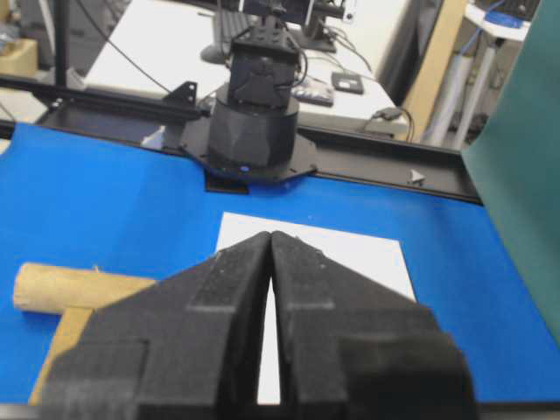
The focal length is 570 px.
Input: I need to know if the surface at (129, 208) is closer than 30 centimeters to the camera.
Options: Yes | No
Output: No
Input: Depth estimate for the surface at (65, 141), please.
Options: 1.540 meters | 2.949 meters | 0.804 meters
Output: 0.804 meters
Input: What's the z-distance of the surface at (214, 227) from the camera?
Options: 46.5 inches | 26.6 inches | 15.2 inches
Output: 26.6 inches
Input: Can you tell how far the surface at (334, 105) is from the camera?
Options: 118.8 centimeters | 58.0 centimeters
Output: 118.8 centimeters
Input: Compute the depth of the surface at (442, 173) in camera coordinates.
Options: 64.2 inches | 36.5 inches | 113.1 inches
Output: 36.5 inches
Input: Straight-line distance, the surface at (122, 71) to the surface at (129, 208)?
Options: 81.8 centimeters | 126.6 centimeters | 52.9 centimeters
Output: 52.9 centimeters
